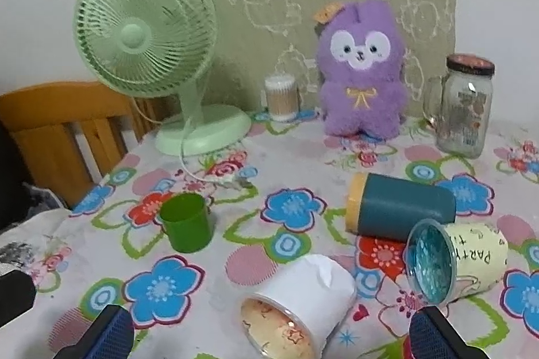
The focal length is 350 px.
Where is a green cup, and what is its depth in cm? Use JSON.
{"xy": [188, 236], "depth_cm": 36.5}
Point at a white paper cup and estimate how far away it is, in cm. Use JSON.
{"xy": [278, 329], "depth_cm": 28.8}
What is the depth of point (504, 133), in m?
0.515
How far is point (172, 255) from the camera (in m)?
0.378
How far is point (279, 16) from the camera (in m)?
0.545
